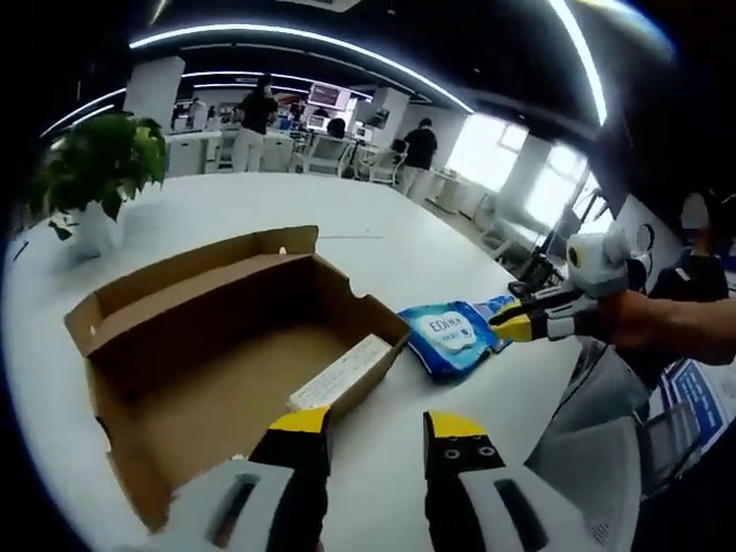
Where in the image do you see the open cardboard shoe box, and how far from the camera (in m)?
(230, 345), 0.242 m

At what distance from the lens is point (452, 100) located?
3487 mm

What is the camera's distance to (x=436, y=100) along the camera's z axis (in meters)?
3.98

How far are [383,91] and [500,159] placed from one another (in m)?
3.20

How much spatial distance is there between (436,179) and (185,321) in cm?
469.1

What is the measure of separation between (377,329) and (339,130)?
8.561 ft

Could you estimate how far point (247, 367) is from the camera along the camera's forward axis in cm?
23.6

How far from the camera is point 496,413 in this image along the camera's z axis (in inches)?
11.55

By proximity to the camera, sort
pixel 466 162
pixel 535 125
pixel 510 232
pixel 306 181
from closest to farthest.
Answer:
pixel 306 181 → pixel 510 232 → pixel 535 125 → pixel 466 162

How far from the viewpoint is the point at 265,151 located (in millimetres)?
2172

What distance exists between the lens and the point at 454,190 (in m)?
4.11

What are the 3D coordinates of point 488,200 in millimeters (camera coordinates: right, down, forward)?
(2052, -1864, 3974)

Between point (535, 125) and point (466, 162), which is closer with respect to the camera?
point (535, 125)

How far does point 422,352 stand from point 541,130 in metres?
4.92

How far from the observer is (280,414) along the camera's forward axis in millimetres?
210

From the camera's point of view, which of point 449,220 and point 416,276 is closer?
point 416,276

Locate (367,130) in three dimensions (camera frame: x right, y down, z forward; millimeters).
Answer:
(-181, -2549, 3008)

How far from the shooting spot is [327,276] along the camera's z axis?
11.11 inches
